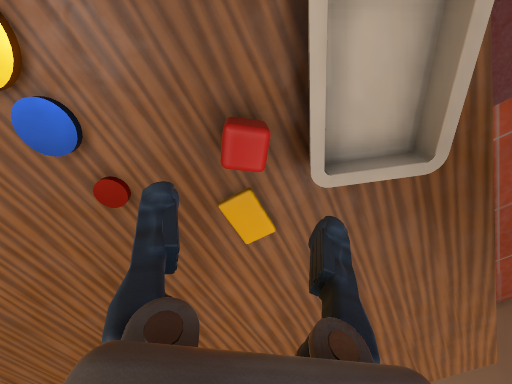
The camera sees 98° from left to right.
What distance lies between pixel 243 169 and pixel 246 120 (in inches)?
2.25

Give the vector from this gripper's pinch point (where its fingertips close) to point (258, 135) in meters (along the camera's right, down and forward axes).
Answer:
(0.007, -0.072, 0.113)

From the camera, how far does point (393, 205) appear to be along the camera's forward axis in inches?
13.78

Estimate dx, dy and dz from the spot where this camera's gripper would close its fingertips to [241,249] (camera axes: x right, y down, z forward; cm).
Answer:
(-2.0, 8.3, 25.3)

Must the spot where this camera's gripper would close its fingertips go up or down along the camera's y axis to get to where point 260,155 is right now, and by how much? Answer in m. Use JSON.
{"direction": "up", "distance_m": 0.053}

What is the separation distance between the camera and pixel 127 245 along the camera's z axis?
0.36 m

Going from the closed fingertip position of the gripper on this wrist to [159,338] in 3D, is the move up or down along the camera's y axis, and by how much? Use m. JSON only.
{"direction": "down", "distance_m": 0.022}

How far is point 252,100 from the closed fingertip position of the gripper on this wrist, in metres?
0.19

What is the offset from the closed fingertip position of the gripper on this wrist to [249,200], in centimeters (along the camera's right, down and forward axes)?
(-0.5, -0.1, 19.5)

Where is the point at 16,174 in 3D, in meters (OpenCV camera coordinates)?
(-0.313, -0.023, 0.294)

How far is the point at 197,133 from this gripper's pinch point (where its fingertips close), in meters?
0.19

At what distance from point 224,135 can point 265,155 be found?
1.93 inches

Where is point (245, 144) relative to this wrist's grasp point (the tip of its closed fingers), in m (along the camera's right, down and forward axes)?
(-0.007, -0.063, 0.116)

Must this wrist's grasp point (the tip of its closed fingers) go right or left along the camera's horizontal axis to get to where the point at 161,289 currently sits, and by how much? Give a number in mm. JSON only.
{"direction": "left", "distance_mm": 24}

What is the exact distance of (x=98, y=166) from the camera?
0.967 feet

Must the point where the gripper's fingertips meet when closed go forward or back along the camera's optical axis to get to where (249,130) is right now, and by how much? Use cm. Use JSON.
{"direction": "forward", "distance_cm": 11.1}

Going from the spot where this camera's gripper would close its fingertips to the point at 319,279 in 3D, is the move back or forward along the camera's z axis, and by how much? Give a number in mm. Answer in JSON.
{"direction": "back", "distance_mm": 29}

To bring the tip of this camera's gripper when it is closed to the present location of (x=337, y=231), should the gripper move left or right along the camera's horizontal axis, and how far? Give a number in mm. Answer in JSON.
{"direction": "right", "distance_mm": 45}

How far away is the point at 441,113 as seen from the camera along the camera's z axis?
9.74 inches

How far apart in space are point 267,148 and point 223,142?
4.8cm
